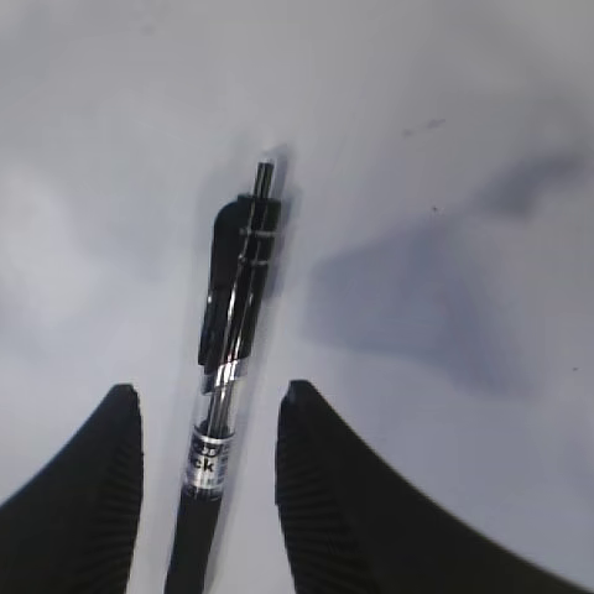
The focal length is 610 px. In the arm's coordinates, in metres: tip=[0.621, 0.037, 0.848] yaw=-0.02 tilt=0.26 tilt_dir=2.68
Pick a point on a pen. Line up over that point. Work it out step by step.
Pen: at (245, 225)
Spot straight below the gripper: (236, 327)
Gap right in the image ≈ 0.001 m
Gap up in the image ≈ 0.026 m
Image right, in the arm's axes = (cos(yaw), sin(yaw)) = (cos(-0.02), sin(-0.02)) = (1.000, -0.020)
Image up, in the arm's axes = (-sin(yaw), cos(yaw)) = (0.020, 1.000)
Move = gap right · image right + gap up · image up = 0.001 · (1.000, -0.020) + 0.026 · (0.020, 1.000) = (0.002, 0.026) m
Goal = tip + move = (0.621, 0.037) + (0.002, 0.026) = (0.623, 0.063) m
Distance to move = √(0.002² + 0.026²) = 0.026 m
Lined up already (within 0.02 m)? 0.026 ≥ 0.02, so no
